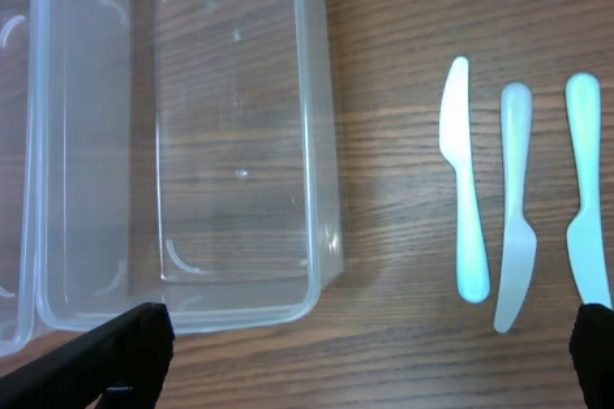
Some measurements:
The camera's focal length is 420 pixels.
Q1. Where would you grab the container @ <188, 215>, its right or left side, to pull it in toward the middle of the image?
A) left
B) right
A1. B) right

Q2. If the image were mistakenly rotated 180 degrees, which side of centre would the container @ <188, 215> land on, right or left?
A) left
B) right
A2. B) right

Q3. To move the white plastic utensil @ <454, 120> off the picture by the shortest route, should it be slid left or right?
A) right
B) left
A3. A) right

